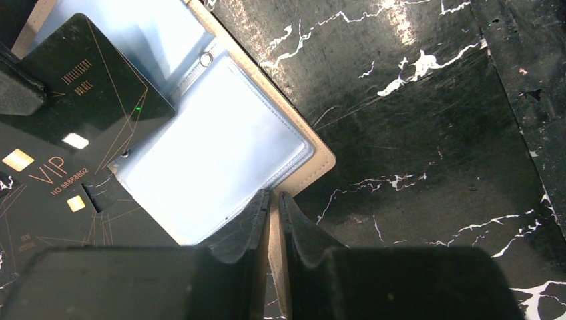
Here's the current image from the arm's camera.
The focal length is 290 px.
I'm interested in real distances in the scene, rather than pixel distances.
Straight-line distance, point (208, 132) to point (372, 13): 9.2 centimeters.
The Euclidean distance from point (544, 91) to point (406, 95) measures 5.5 centimeters.
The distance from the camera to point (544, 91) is 11.8 centimeters.
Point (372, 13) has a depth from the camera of 12.0 centimeters.
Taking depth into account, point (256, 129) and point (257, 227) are 6.0 centimeters apart.
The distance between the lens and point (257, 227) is 9.5 centimeters.
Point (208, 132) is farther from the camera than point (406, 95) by 2.0 centimeters.
